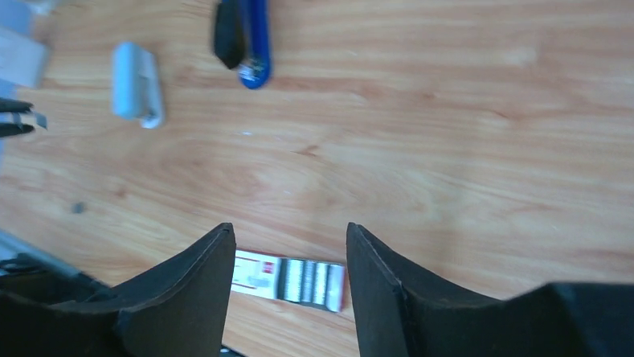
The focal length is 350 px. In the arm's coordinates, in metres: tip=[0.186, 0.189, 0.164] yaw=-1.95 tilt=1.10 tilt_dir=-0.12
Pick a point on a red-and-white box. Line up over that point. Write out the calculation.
Red-and-white box: pixel (289, 279)
Where the gripper would land: (371, 238)
Error right in the image ≈ -0.071 m
Error up in the image ≈ -0.035 m
Image right, in the arm's axes = (cos(yaw), sin(yaw)) = (cos(-1.95), sin(-1.95)) = (-0.370, -0.929)
Image up, in the arm's axes = (-sin(yaw), cos(yaw)) = (0.929, -0.370)
Move = error right × image right + error up × image up = -0.071 × (-0.370, -0.929) + (-0.035) × (0.929, -0.370) = (-0.006, 0.079) m
New position = tip + move = (0.186, 0.189) + (-0.006, 0.079) = (0.180, 0.268) m
Distance to move = √((-0.006)² + 0.079²) = 0.079 m
Lined up already (within 0.02 m)? 0.079 ≥ 0.02, so no
